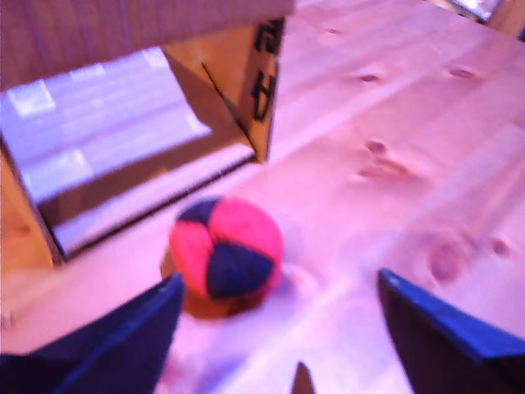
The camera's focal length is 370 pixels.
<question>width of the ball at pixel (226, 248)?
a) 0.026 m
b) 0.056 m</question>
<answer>b) 0.056 m</answer>
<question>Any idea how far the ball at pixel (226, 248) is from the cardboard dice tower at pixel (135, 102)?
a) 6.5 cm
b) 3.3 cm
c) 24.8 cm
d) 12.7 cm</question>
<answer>d) 12.7 cm</answer>
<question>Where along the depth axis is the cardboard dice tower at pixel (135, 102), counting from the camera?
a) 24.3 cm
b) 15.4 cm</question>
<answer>a) 24.3 cm</answer>
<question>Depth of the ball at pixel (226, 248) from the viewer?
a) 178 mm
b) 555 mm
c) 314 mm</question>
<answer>a) 178 mm</answer>
